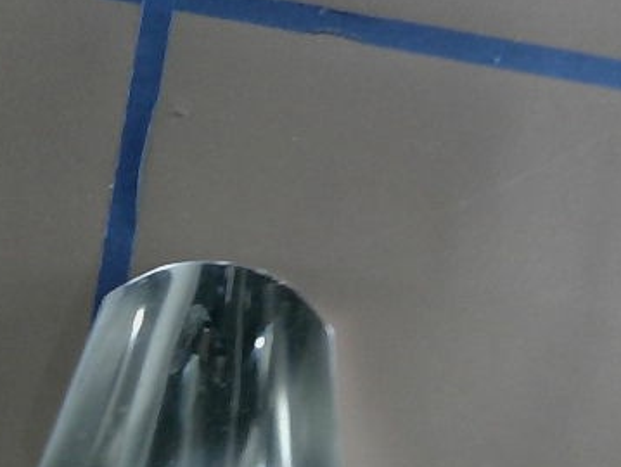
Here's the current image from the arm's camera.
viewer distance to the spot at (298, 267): 27.0 centimetres
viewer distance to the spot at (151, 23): 26.3 centimetres
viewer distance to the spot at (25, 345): 26.6 centimetres
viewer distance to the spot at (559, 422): 27.8 centimetres
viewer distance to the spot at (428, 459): 27.6 centimetres
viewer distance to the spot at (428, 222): 27.2 centimetres
